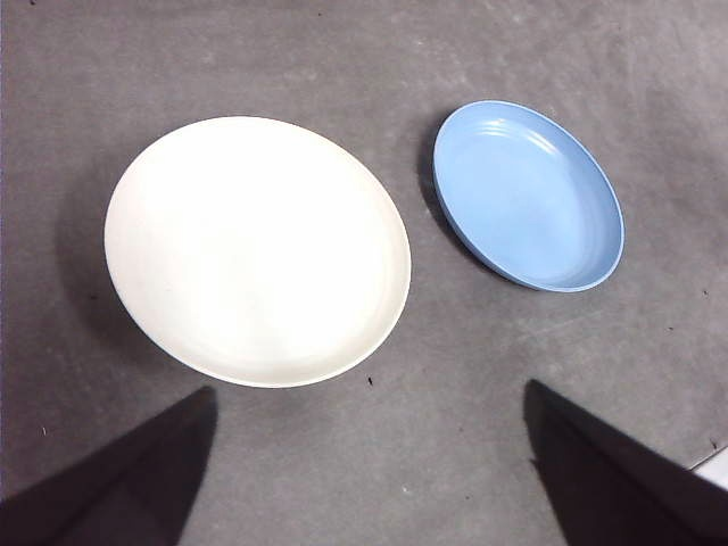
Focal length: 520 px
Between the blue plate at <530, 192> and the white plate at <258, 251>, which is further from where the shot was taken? The blue plate is deeper.
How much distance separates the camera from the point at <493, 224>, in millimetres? Somewhere near 464 millimetres.
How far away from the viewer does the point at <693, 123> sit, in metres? It's 0.689 metres away.
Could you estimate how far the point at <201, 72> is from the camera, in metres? The camera is 0.419 metres from the point at <201, 72>.
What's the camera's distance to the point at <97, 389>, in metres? Estimated at 0.295 metres.
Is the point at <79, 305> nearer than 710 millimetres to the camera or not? Yes
